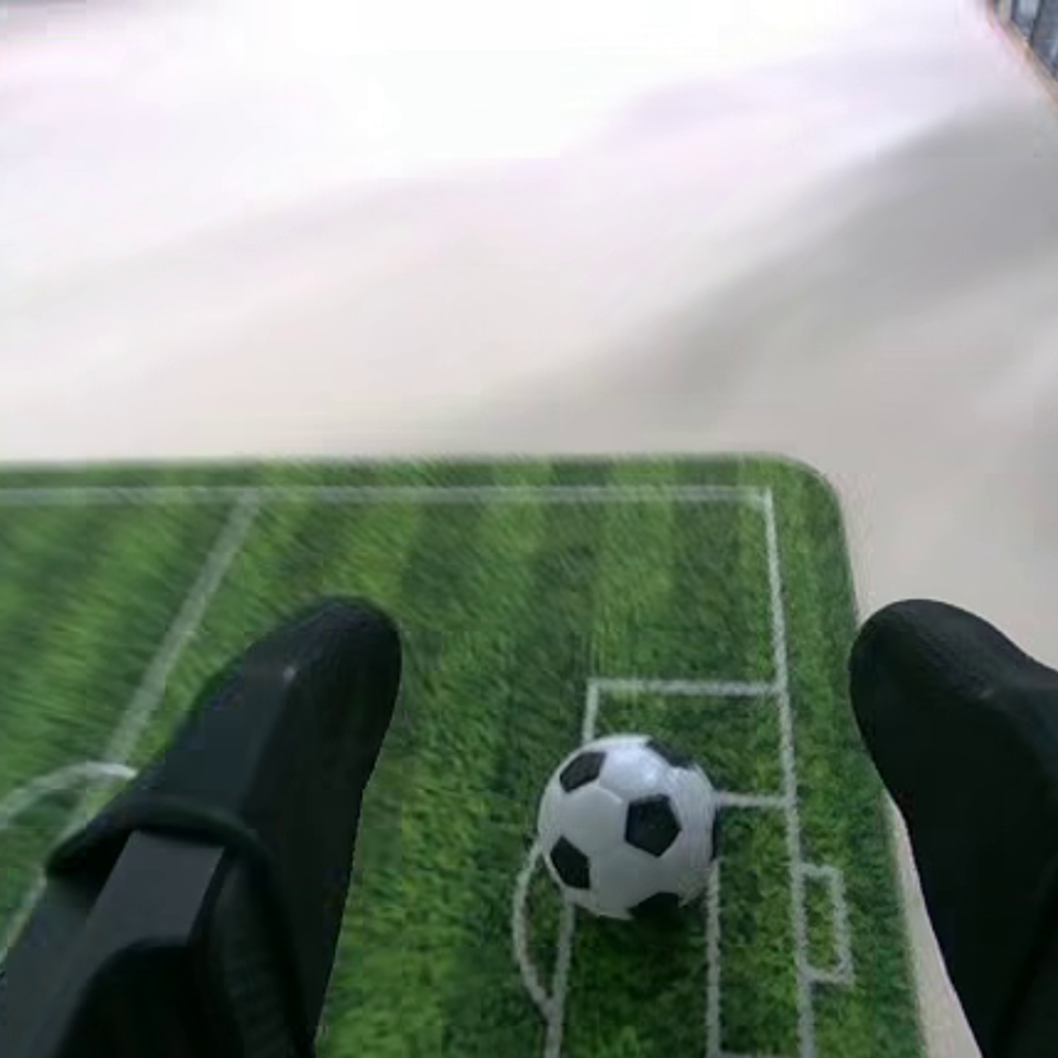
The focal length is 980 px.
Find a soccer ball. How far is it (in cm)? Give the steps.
Position in the image: (627, 812)
Edge pixels: (627, 736), (627, 918)
Span in the image = 918 - 736 = 182 px
Actual span ~ 2.3 cm
Depth = focal length * actual span / span in the image = 980 * 2.3 / 182 = 12.4 cm
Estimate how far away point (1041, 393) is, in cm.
20.9
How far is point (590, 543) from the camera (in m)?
0.190
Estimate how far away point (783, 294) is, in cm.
25.6
